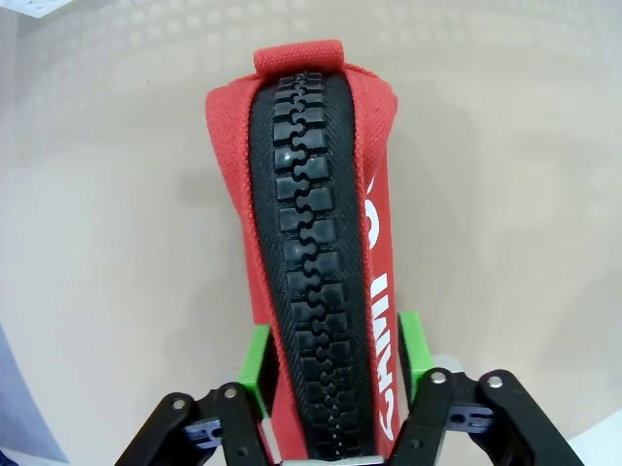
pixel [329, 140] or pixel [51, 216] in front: pixel [329, 140]
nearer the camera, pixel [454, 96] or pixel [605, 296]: pixel [454, 96]
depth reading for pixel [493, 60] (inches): 7.1
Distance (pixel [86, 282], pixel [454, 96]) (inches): 9.8
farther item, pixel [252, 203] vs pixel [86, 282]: pixel [86, 282]
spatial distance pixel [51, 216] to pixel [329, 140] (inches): 7.6
